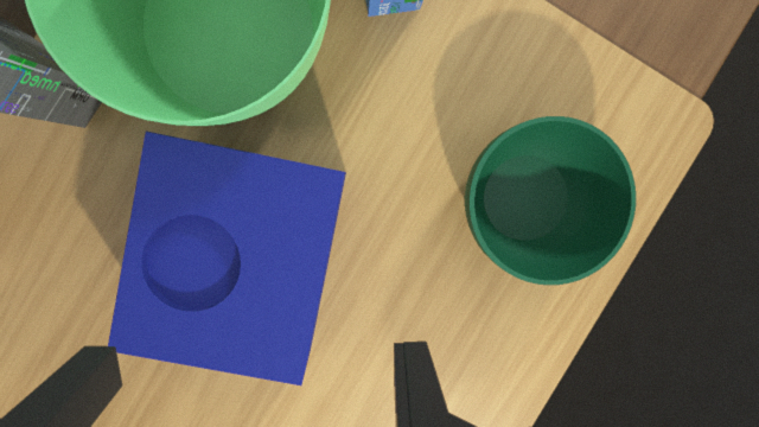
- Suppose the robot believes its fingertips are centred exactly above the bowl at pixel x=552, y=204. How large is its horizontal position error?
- About 5.4 in
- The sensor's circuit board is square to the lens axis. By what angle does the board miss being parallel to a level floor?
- About 5°
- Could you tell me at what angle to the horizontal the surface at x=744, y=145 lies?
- About 90°
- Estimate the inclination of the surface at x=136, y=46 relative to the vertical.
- About 13°
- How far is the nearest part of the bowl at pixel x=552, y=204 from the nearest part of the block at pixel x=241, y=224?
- About 2.7 in
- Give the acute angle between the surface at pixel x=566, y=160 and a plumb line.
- About 38°
